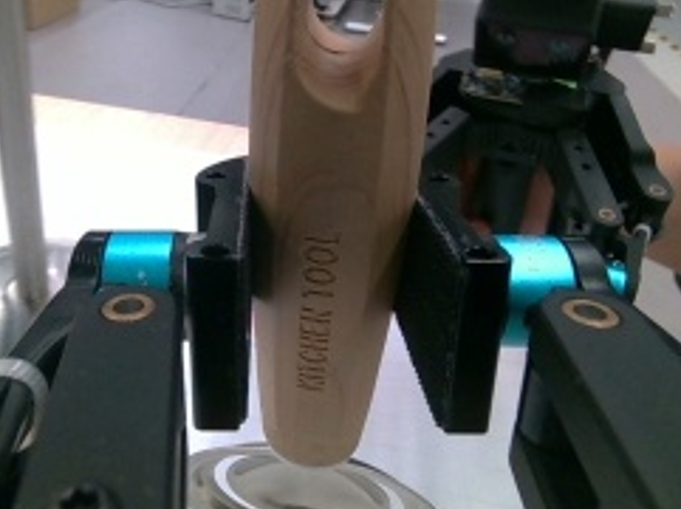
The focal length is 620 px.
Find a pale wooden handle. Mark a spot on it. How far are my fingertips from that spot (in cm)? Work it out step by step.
Where the fingertips would meet: at (315, 221), depth ~ 11.4 cm
Pale wooden handle: at (340, 89), depth ~ 8.7 cm
Ahead = object depth - fingertip depth = 8.7 - 11.4 = -2.7 cm
Right of the fingertips ~ 0.1 cm
Down from the fingertips ~ -2.0 cm
Total distance = sqrt(ahead**2 + right**2 + down**2) = sqrt((-2.7)**2 + 0.1**2 + (-2.0)**2) = 3.4 cm
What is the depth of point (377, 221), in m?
0.09
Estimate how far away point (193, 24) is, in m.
2.89
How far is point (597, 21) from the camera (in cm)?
21.1
